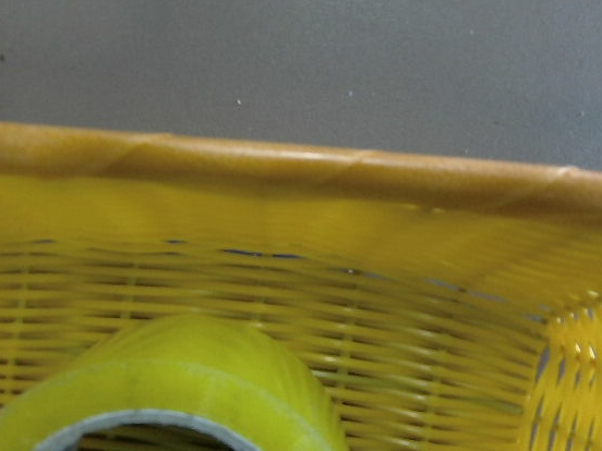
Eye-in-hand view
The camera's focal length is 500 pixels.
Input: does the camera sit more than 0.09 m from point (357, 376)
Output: yes
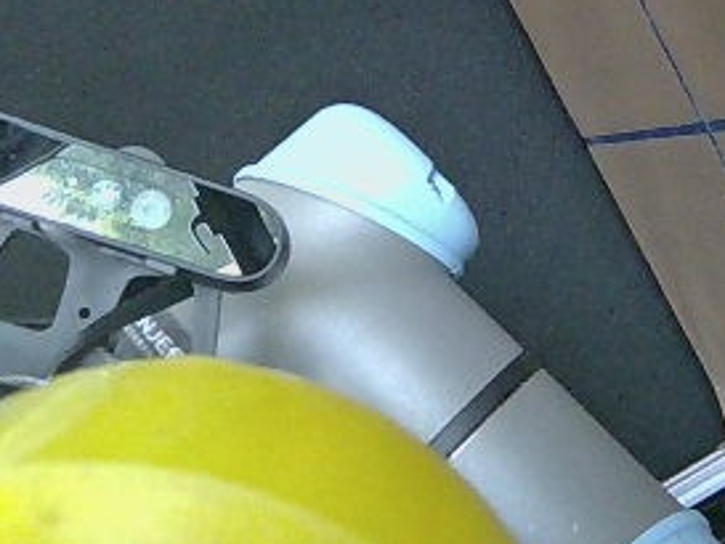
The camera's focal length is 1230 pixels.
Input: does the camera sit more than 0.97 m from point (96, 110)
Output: yes
